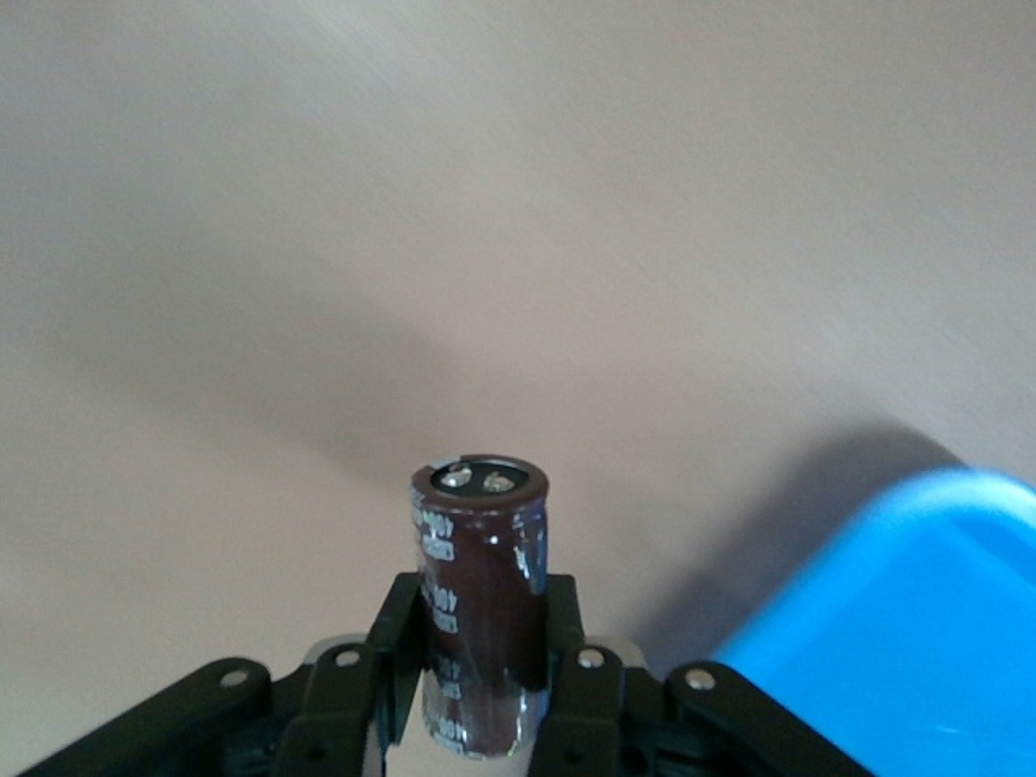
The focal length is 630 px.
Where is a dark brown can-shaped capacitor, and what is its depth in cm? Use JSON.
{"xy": [478, 601], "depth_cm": 13.2}
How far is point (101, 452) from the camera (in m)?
0.258
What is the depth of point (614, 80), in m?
0.205
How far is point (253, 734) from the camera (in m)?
0.105
